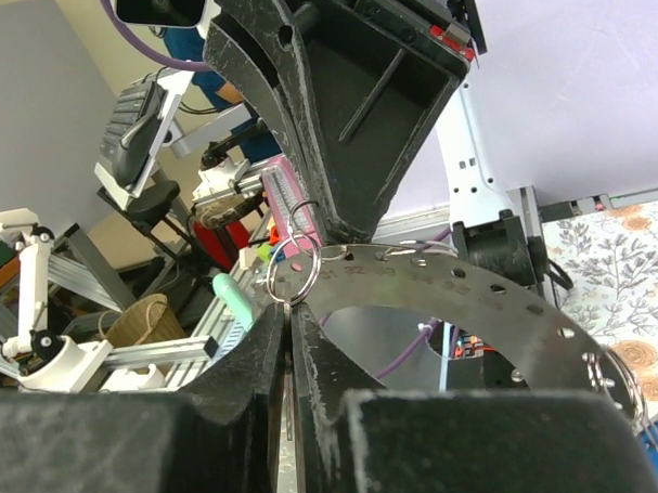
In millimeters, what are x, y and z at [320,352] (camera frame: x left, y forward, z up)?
(2, 98, -22)

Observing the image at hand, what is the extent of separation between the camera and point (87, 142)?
88.86 inches

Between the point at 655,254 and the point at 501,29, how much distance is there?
1.153ft

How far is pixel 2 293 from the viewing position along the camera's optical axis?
173.0 cm

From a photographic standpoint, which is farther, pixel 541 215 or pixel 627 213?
pixel 541 215

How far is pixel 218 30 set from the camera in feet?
0.636

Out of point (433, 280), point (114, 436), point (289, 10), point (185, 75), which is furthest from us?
point (185, 75)

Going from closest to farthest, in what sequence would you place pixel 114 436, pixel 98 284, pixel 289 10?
pixel 114 436
pixel 289 10
pixel 98 284

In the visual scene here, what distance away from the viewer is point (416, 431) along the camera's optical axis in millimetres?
32

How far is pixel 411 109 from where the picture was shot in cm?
18.4

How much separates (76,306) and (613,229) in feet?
8.747

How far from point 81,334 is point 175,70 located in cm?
224.0

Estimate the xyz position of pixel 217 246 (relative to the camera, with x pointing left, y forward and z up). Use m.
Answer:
(0.648, 2.660, 0.000)

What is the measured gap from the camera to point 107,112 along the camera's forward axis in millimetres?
2430

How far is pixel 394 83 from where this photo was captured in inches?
7.22

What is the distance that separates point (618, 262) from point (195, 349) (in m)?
0.611

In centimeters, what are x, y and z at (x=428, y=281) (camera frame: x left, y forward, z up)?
(-3.1, 15.0, -1.1)

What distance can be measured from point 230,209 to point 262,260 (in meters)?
0.572

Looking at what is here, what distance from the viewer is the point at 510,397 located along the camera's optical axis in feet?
0.112

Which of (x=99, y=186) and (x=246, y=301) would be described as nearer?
(x=246, y=301)

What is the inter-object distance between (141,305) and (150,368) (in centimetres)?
146.7

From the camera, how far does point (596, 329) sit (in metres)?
0.522

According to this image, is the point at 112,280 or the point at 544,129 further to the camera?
the point at 112,280
